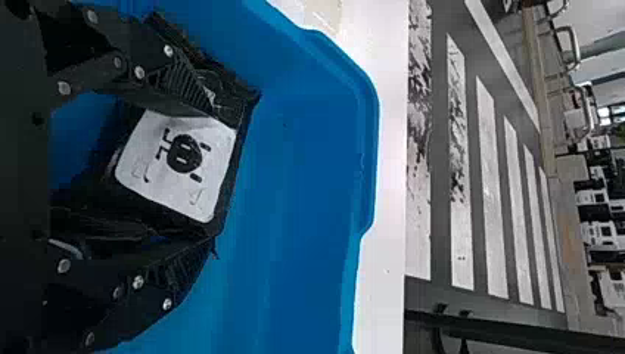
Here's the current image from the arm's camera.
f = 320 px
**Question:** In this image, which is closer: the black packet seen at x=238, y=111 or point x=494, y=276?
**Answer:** black packet seen at x=238, y=111

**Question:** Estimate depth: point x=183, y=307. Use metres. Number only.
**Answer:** 0.198

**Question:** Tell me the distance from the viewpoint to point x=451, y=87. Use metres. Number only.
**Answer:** 2.834

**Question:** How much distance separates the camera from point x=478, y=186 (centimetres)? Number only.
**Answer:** 290.4

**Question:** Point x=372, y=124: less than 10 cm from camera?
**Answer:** No

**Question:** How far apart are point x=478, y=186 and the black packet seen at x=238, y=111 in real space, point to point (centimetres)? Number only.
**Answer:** 309.0

